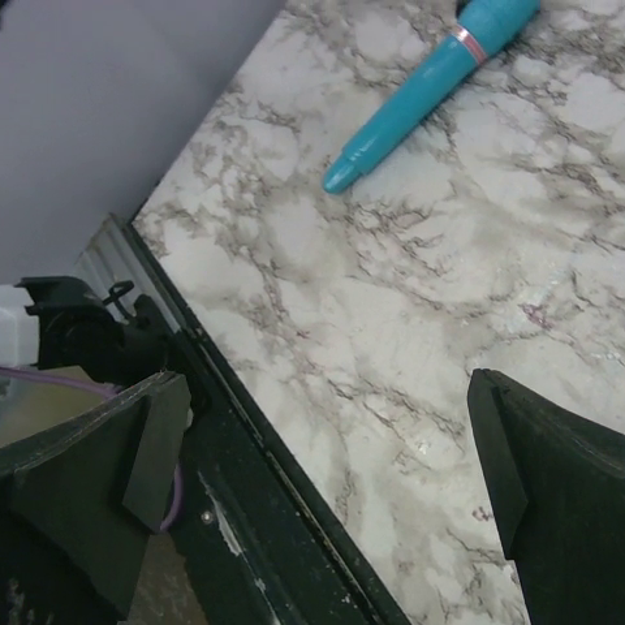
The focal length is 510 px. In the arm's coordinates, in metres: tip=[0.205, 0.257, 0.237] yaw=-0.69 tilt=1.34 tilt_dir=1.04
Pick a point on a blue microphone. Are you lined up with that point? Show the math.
Blue microphone: pixel (488, 22)
Where the gripper would land, going straight down: (530, 467)
Offset right in the picture ≈ 0.032 m (measured in the arm's xy plane; from this camera angle, the point appears left of the landing spot)
Offset up in the picture ≈ 0.335 m
Picture right, in the arm's axes = (cos(yaw), sin(yaw)) = (cos(-0.69), sin(-0.69)) = (0.771, -0.637)
Picture up, in the arm's axes = (-sin(yaw), cos(yaw)) = (0.637, 0.771)
Move = offset right × picture right + offset up × picture up = 0.032 × (0.771, -0.637) + 0.335 × (0.637, 0.771) = (0.238, 0.238) m
New position = tip + move = (0.205, 0.257) + (0.238, 0.238) = (0.443, 0.495) m
Distance to move = √(0.238² + 0.238²) = 0.337 m
Lined up (within 0.02 m)? 0.337 ≥ 0.02, so no
